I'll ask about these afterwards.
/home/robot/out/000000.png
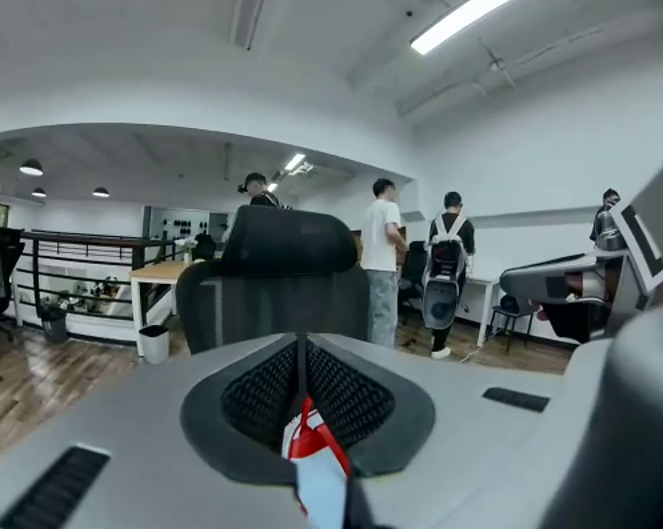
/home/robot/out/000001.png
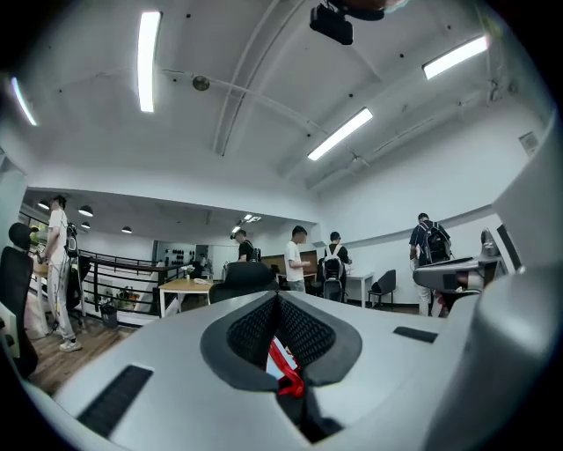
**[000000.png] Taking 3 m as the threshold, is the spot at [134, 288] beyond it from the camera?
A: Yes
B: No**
B

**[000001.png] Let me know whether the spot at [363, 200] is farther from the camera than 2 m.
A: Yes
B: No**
A

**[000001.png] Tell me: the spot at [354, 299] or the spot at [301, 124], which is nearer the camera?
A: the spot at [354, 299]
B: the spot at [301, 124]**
B

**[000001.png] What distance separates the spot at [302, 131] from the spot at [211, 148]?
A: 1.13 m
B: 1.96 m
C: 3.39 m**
B

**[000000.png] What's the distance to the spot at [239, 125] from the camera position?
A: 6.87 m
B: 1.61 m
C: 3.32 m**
B

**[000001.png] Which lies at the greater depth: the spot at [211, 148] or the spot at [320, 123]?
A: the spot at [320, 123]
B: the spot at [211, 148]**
B

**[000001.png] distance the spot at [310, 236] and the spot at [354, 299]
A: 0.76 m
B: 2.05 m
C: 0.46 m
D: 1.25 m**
B

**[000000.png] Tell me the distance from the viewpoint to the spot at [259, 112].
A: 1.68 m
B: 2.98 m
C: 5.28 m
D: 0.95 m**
A

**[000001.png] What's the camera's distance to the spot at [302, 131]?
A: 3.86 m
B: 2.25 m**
B

